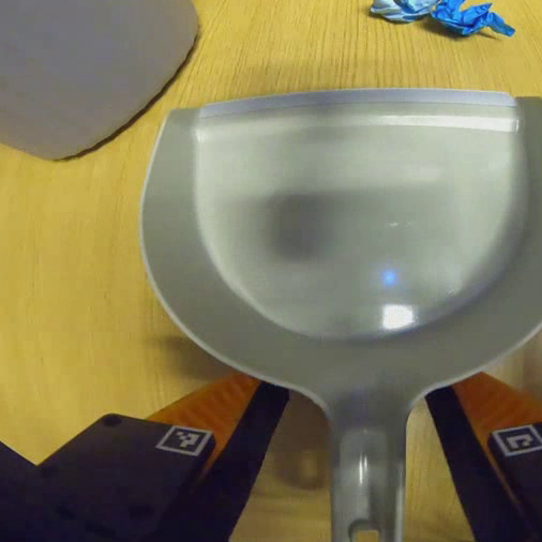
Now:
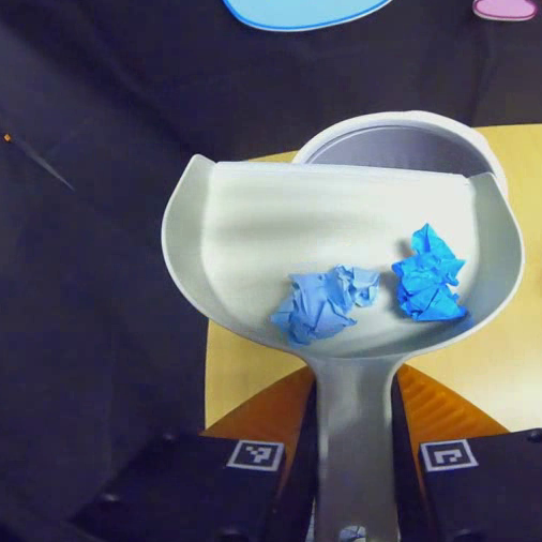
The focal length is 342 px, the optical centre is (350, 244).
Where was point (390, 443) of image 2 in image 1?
on the gripper
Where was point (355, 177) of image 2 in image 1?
moved
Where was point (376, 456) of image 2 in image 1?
on the gripper
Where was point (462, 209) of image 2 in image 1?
moved
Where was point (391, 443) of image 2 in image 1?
on the gripper
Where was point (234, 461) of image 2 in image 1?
on the gripper
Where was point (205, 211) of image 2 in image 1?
moved
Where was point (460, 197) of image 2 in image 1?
moved
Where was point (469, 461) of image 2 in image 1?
on the gripper
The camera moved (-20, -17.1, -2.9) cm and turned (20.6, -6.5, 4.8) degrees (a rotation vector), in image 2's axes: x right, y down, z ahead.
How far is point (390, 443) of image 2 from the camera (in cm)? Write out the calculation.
In image 1: it moves with the camera, so can't triangulate
Depth by eye ≈ 9.2 cm
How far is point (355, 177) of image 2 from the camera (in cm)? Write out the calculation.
In image 1: it moved, so can't triangulate
Depth by eye ≈ 16.1 cm
